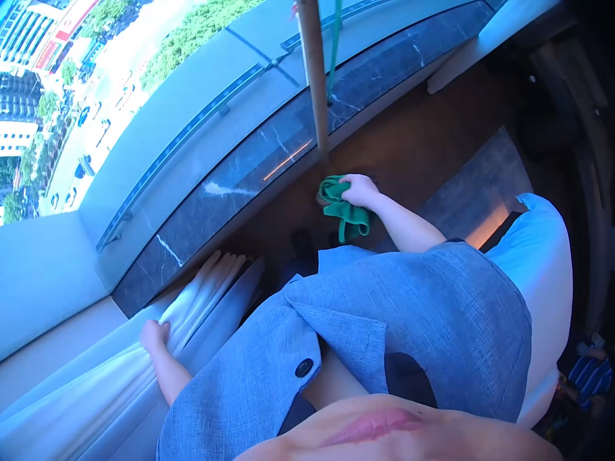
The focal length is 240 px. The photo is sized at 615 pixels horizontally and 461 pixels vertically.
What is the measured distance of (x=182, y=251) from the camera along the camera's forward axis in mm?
671

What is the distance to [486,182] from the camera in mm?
1101

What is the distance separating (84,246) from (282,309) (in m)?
1.12

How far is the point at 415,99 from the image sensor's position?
1146 mm

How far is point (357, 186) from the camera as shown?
0.52m

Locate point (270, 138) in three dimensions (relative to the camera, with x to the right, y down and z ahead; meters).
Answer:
(-0.098, -0.251, 0.610)

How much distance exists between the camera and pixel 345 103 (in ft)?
1.91

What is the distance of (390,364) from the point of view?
14.7 cm

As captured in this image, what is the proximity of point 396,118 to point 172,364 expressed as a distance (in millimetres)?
1515

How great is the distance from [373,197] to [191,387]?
46.8 cm

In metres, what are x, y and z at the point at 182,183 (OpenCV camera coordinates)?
(-0.379, -0.146, 0.641)

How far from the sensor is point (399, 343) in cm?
18.4

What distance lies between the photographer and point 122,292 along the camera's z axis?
0.72 meters

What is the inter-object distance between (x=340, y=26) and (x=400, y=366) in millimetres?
882

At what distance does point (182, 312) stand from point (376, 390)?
0.64 metres

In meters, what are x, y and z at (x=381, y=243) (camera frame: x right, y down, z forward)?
(0.159, 0.026, 0.493)

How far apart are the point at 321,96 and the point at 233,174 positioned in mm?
345

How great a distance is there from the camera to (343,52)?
0.55 m
